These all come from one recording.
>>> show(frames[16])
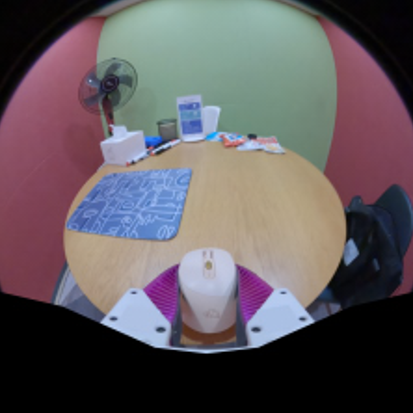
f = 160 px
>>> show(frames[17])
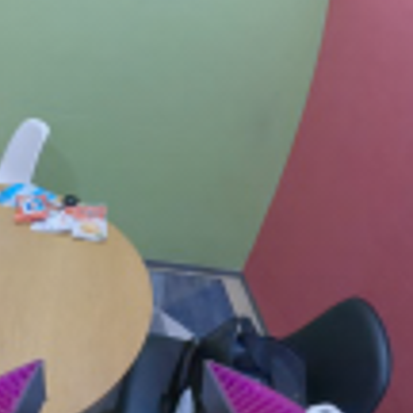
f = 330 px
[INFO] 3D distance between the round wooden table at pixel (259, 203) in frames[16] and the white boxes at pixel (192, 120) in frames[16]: 468 millimetres
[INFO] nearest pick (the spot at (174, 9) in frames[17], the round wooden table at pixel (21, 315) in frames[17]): the round wooden table at pixel (21, 315) in frames[17]
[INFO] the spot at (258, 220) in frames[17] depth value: 1977 millimetres
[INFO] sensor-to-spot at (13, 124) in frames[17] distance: 1381 millimetres
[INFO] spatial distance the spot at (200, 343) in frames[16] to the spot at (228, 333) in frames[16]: 35 millimetres
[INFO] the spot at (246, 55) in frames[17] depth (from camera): 1527 millimetres
